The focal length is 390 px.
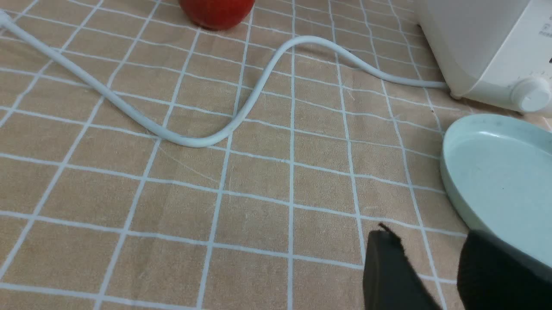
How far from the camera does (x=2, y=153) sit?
0.221 metres

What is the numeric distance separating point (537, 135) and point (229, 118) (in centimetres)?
29.6

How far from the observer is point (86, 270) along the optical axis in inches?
7.58

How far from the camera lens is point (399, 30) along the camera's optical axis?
53.3 centimetres

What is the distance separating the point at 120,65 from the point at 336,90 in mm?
193

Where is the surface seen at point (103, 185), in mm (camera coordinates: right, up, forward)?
(-102, -15, 228)

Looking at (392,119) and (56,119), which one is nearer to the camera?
(56,119)

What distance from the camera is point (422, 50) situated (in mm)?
509

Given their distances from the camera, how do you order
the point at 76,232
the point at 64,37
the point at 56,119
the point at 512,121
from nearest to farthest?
the point at 76,232
the point at 56,119
the point at 64,37
the point at 512,121

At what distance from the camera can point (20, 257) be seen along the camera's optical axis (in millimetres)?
187

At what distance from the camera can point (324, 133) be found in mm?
325

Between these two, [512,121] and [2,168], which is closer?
[2,168]

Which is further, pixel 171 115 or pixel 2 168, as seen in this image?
pixel 171 115

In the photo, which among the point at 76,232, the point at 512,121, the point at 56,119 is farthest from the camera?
the point at 512,121

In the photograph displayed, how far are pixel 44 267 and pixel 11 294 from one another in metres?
0.017

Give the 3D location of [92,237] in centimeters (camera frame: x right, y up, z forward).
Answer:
(-9.8, -4.1, 20.5)

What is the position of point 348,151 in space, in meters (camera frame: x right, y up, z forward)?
(0.057, 0.007, 0.318)

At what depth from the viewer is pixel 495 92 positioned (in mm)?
371

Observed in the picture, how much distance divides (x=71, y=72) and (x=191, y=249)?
164 millimetres

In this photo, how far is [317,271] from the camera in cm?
23.3

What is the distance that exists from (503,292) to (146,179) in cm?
20.0

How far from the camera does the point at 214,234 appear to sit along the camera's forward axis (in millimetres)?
228

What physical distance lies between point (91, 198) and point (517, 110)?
390 millimetres
